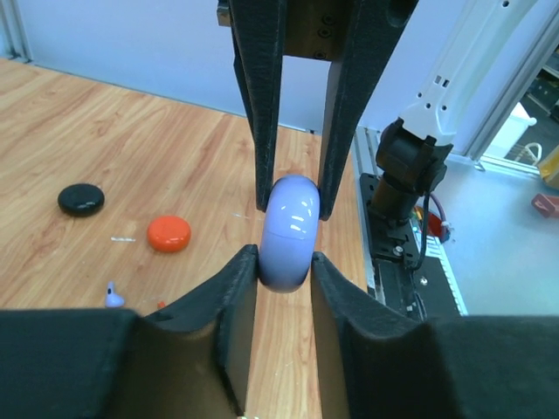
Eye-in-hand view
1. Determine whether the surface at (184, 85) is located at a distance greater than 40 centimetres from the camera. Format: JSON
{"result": true}
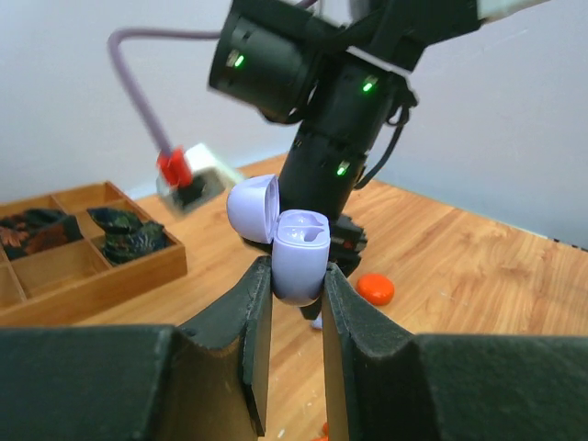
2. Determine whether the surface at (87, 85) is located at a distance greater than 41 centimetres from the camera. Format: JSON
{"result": true}
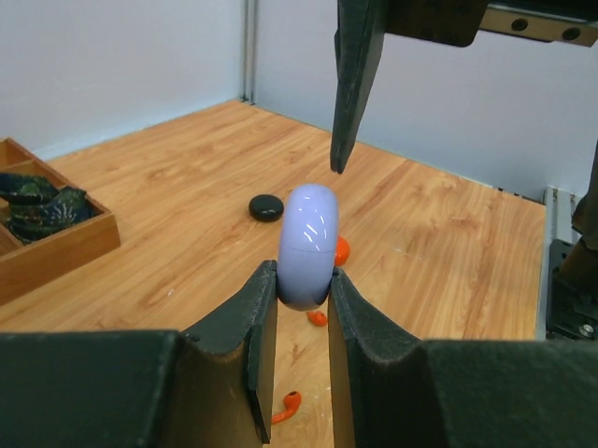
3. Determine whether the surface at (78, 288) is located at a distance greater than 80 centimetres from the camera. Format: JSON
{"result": false}
